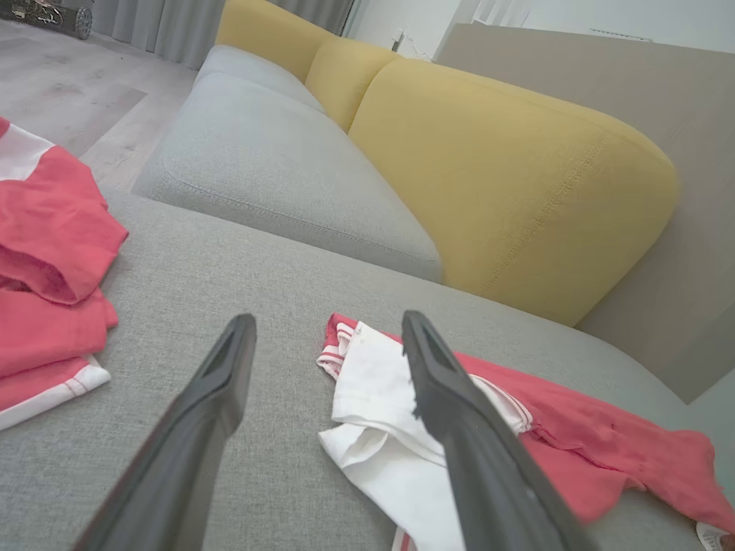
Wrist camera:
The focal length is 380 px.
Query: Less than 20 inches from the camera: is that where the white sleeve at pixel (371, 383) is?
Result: yep
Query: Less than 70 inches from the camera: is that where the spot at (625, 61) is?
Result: yep
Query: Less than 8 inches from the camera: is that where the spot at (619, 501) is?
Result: nope
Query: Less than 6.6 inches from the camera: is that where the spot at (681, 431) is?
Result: nope
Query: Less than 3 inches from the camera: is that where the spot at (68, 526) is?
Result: nope
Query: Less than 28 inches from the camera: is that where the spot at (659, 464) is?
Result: yep
